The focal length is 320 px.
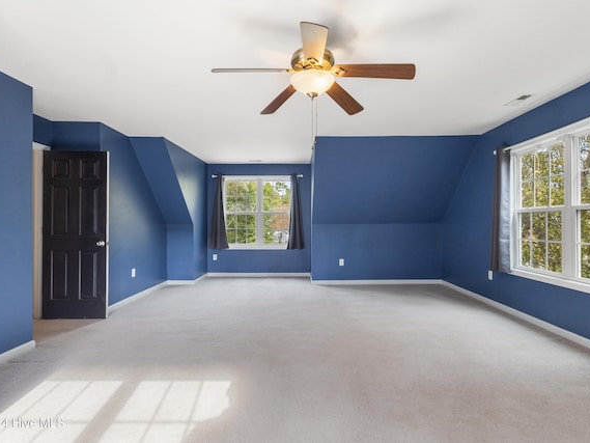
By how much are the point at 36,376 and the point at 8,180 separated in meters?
1.50

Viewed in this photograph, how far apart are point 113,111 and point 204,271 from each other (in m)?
3.42

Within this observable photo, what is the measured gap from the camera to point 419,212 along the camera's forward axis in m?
5.32

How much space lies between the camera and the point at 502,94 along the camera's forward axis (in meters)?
2.94

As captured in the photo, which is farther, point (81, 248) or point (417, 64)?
point (81, 248)

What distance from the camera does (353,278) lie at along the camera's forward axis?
5.50 meters

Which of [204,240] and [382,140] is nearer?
[382,140]

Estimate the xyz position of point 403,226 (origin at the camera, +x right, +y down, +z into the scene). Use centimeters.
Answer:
(190, 9, 555)

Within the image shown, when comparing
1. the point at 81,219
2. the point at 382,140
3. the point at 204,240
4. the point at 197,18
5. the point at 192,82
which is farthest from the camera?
the point at 204,240

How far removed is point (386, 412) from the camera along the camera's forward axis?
181 centimetres

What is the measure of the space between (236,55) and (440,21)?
4.33 feet

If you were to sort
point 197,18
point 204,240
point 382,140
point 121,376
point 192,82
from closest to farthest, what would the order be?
point 197,18 < point 121,376 < point 192,82 < point 382,140 < point 204,240

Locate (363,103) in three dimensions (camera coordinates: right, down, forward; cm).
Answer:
(67, -115, 312)

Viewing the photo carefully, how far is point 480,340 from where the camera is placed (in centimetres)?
284

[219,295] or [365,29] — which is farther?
[219,295]

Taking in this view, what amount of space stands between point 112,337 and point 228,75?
2.56 metres

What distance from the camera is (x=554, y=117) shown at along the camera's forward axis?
301 centimetres

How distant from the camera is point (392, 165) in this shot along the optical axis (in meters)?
4.64

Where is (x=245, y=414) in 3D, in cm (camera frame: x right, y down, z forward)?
(-28, 109, 182)

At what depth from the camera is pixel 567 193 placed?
292cm

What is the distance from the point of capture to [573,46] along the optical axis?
6.94 ft

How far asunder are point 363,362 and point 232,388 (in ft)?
3.24

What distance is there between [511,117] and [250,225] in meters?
4.54
